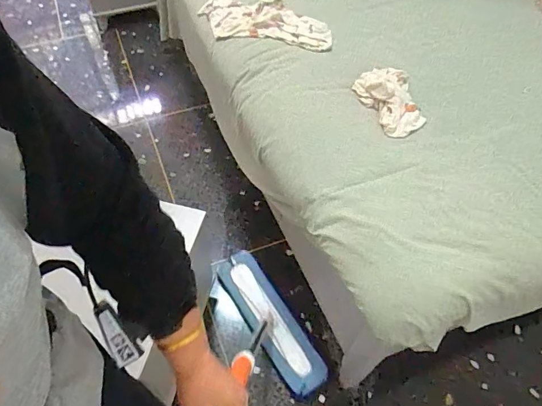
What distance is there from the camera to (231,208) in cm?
143.8

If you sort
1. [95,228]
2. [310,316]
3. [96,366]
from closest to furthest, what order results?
[95,228]
[96,366]
[310,316]

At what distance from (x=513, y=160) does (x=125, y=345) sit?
0.90 metres

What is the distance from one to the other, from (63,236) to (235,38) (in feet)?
3.10

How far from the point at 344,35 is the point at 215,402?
123.5 centimetres

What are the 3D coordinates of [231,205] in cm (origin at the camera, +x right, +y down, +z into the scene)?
(-14.1, 0.8, 144.3)

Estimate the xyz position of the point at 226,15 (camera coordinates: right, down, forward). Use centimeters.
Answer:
(-13.1, -55.1, 119.9)

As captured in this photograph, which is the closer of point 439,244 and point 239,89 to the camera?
point 439,244

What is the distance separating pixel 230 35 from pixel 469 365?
1.15m

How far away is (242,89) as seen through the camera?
1080mm

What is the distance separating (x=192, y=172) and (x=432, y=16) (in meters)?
0.93

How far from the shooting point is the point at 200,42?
127.6 cm

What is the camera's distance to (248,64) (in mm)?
1139

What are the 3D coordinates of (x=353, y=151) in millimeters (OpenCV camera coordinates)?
(186, -118, 948)

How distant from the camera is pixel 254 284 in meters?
1.26

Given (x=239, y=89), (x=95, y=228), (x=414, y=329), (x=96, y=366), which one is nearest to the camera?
(x=95, y=228)

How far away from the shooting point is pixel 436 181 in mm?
892

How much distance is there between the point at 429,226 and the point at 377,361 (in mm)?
494

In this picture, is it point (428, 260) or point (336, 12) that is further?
point (336, 12)

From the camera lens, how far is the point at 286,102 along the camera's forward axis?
3.437ft

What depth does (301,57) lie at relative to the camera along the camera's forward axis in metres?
1.12

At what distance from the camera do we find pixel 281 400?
1111 millimetres

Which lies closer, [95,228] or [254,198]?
[95,228]
